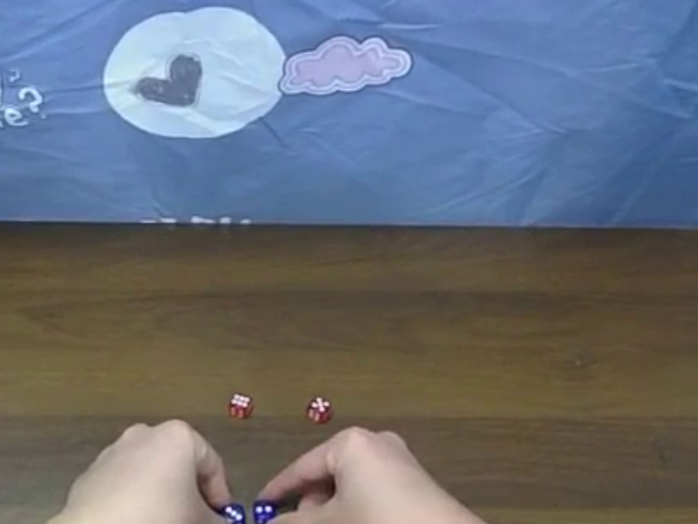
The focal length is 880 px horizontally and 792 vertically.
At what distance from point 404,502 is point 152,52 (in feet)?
1.128

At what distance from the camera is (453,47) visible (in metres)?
0.622

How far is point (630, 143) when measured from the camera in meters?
0.723

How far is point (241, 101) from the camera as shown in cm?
61.9

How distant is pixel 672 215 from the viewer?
818 mm

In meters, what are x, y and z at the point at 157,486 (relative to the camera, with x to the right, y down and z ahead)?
(-0.103, 0.133, 0.461)

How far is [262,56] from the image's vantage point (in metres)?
0.585

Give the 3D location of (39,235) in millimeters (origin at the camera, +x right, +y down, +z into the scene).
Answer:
(-269, -26, 731)

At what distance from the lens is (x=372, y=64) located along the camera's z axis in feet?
2.032

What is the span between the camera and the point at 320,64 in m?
0.608

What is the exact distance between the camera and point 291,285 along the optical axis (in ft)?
2.374

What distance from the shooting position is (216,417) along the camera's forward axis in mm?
620

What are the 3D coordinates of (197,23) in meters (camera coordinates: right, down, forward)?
(-0.097, -0.169, 0.547)
